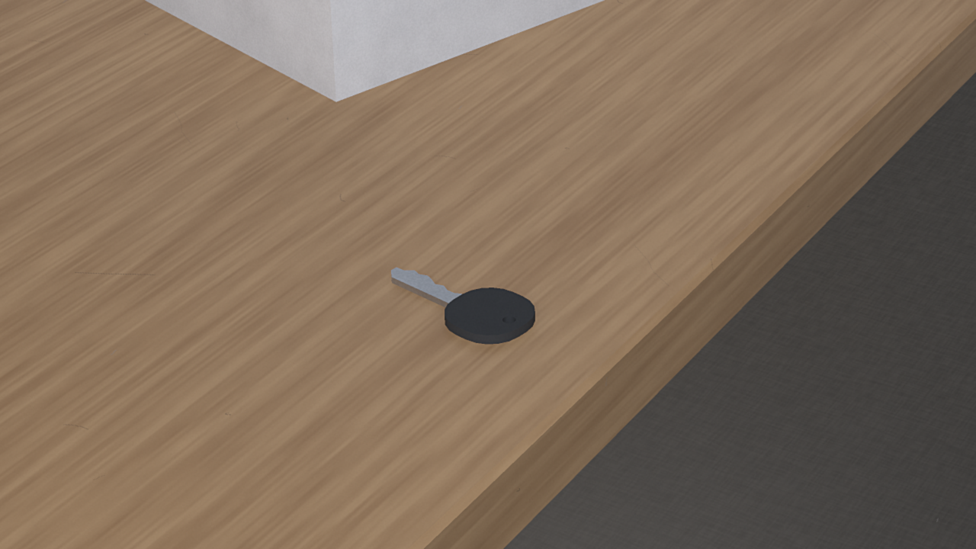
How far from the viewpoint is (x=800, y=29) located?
826 millimetres

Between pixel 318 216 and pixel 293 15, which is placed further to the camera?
pixel 293 15

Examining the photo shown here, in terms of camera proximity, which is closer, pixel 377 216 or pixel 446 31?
pixel 377 216

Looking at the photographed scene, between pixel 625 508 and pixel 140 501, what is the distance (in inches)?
47.16

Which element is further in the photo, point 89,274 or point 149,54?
point 149,54

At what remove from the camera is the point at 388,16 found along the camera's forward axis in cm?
77.9

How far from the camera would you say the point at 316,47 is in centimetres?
77.5

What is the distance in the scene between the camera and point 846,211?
2165 millimetres

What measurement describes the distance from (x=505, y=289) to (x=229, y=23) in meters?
0.21

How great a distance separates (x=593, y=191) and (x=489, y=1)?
0.13m

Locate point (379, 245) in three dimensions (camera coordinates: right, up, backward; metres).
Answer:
(-0.035, 0.009, -0.687)

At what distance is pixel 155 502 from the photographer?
1.872 ft

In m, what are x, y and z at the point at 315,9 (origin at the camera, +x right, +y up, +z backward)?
(-0.062, 0.095, -0.767)

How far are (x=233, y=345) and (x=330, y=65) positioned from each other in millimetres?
167

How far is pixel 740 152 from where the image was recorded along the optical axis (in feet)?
2.42

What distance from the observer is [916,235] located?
2120 mm

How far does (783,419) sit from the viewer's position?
1849 mm
